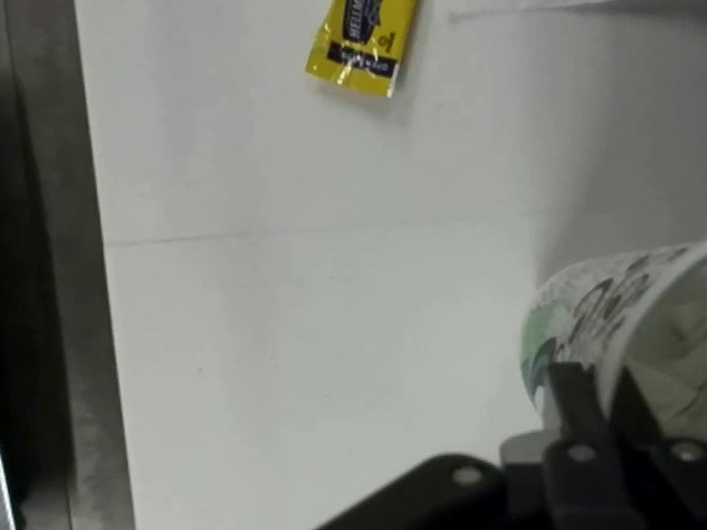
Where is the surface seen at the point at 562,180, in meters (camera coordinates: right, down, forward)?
(0.075, -0.030, 0.288)

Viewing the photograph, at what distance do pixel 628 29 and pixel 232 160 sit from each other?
146 millimetres

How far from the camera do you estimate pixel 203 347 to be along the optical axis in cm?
27.6

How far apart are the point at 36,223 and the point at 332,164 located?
0.921 m

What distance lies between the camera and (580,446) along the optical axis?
0.406 ft

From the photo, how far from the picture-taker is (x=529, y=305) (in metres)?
0.287

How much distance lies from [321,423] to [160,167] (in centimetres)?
9.9

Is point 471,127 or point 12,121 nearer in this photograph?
point 471,127

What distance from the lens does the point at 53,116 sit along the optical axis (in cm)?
111.0

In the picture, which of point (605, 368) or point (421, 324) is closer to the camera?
point (605, 368)

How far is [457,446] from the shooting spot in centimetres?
28.5

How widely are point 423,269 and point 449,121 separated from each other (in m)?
0.052

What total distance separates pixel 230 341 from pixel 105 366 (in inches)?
35.25

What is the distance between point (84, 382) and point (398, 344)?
921 mm

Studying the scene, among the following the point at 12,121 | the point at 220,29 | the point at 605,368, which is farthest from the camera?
the point at 12,121

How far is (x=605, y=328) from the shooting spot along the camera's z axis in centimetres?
16.0

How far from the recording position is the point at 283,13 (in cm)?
27.6

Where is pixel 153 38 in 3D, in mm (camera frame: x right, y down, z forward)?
(-62, -71, 272)

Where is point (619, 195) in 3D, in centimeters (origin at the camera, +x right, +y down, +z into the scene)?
(9.6, -2.5, 29.0)

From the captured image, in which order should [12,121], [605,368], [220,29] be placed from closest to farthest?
1. [605,368]
2. [220,29]
3. [12,121]

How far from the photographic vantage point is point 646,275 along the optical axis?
0.159 meters

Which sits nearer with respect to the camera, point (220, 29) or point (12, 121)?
point (220, 29)

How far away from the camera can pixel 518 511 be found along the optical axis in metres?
0.118
